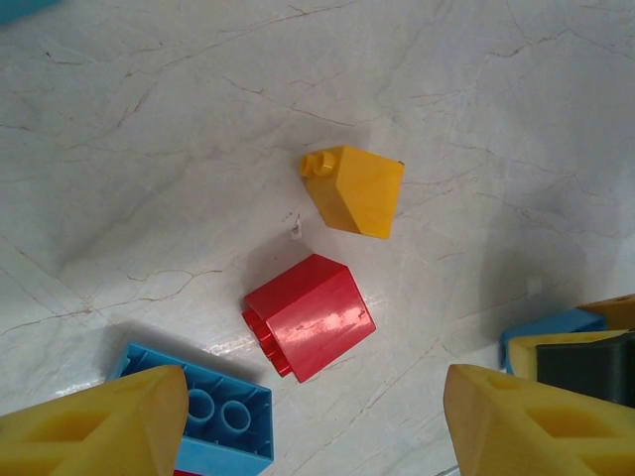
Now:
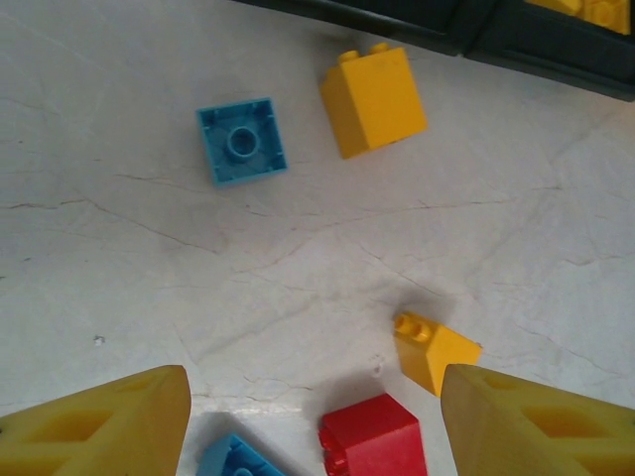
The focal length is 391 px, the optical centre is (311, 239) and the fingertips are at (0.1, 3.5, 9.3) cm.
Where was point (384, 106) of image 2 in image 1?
out of view
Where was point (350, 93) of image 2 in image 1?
out of view
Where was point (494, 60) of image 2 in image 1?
out of view
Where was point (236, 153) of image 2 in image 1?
out of view
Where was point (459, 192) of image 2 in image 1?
out of view
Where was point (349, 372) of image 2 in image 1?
[262, 240]
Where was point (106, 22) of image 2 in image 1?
out of view
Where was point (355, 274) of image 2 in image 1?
[233, 119]
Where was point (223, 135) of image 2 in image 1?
out of view
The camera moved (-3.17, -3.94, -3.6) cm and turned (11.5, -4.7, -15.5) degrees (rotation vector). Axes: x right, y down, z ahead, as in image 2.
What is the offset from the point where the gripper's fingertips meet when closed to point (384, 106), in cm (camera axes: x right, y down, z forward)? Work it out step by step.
In image 1: out of view, so can't triangulate
Depth by eye ~ 17.0 cm
Right of the camera = (x - centre x) * depth / focal length = (384 - 311) * 17.0 / 391 = 3.2 cm
Down from the camera = (y - centre y) * depth / focal length = (106 - 239) * 17.0 / 391 = -5.8 cm
Offset = (right, down, depth) - fingertips = (3.2, -5.8, 17.0) - (0.1, 3.5, 9.3) = (3.1, -9.3, 7.7) cm
Would the fingertips close on that exact spot? no
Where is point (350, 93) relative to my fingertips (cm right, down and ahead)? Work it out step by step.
In image 1: out of view, so can't triangulate
Depth by eye ~ 16.6 cm
Right of the camera = (x - centre x) * depth / focal length = (350 - 311) * 16.6 / 391 = 1.7 cm
Down from the camera = (y - centre y) * depth / focal length = (93 - 239) * 16.6 / 391 = -6.2 cm
Offset = (right, down, depth) - fingertips = (1.7, -6.2, 16.6) - (0.1, 3.5, 9.3) = (1.6, -9.7, 7.3) cm
Would the fingertips close on that exact spot? no
